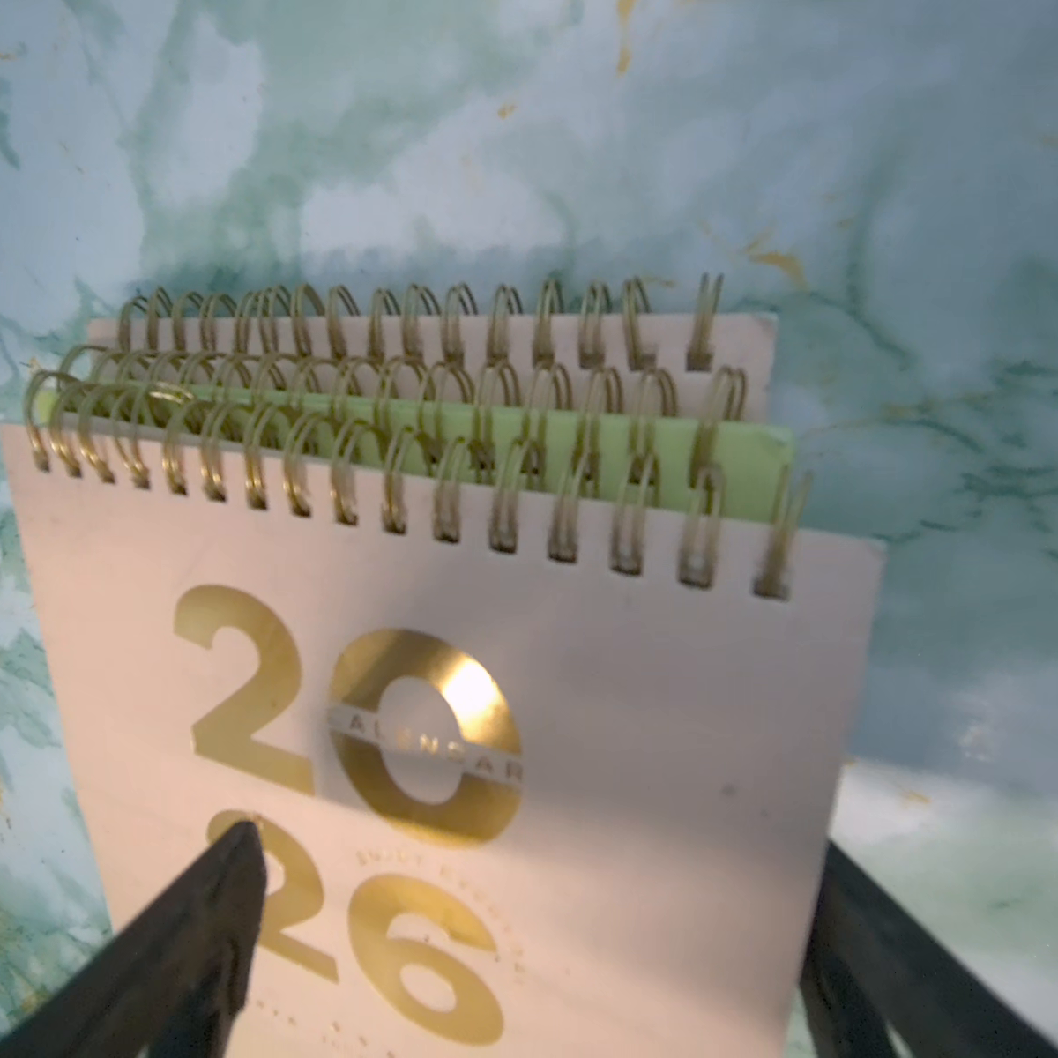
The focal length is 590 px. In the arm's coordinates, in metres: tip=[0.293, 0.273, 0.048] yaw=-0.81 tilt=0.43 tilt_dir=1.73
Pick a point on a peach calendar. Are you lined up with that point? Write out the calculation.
Peach calendar: pixel (451, 715)
Where the gripper would land: (508, 854)
Gap right in the image ~ -0.008 m
Gap up in the image ~ 0.023 m
Image right, in the arm's axes = (cos(yaw), sin(yaw)) = (cos(-0.81), sin(-0.81)) = (0.689, -0.724)
Image up, in the arm's axes = (-sin(yaw), cos(yaw)) = (0.724, 0.689)
Move = gap right * image right + gap up * image up = -0.008 * (0.689, -0.724) + 0.023 * (0.724, 0.689) = (0.011, 0.022) m
Target = tip + move = (0.293, 0.273) + (0.011, 0.022) = (0.304, 0.295) m
Distance to move = sqrt(0.011**2 + 0.022**2) = 0.025 m
Lined up (within 0.02 m)? 0.025 >= 0.02, so no
